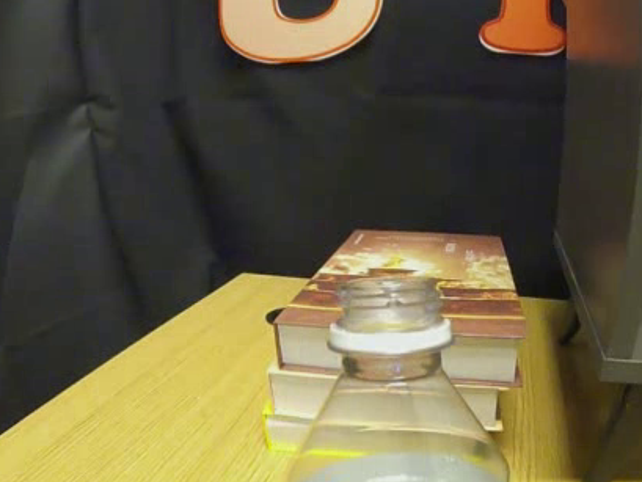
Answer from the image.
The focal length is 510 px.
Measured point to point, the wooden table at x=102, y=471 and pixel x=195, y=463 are 0.08 m apart.
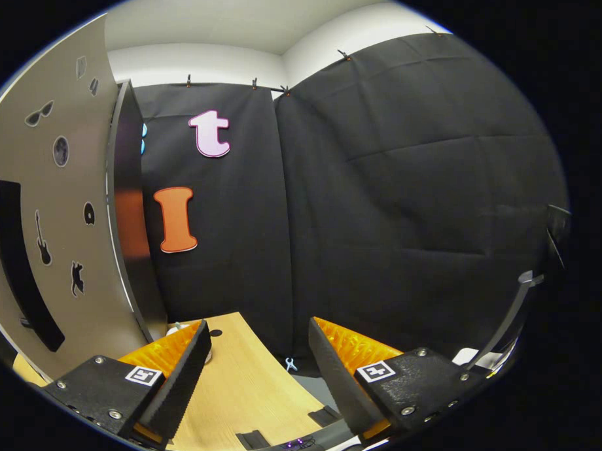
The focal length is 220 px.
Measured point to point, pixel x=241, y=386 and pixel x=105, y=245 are 0.58 m apart.
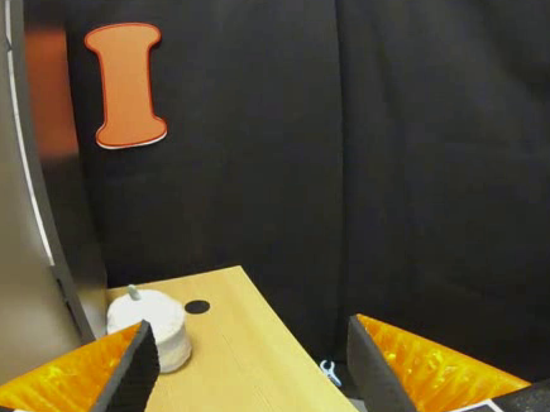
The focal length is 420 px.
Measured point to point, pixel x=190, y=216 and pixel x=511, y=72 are 0.83 m apart.
